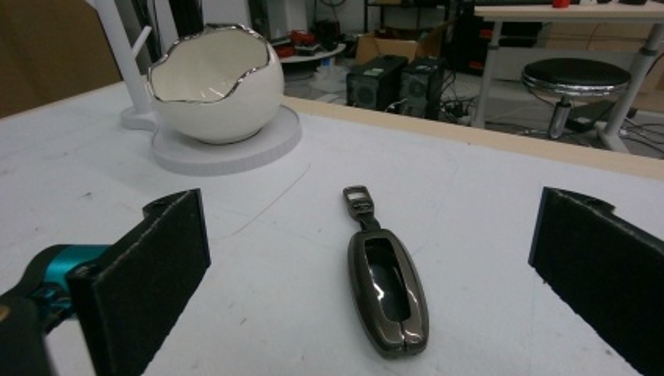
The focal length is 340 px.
**how far between the dark metal keychain clip at 389,293 and the bowl at 215,79
Reply in plain English.**
Around 12.7 in, point to point.

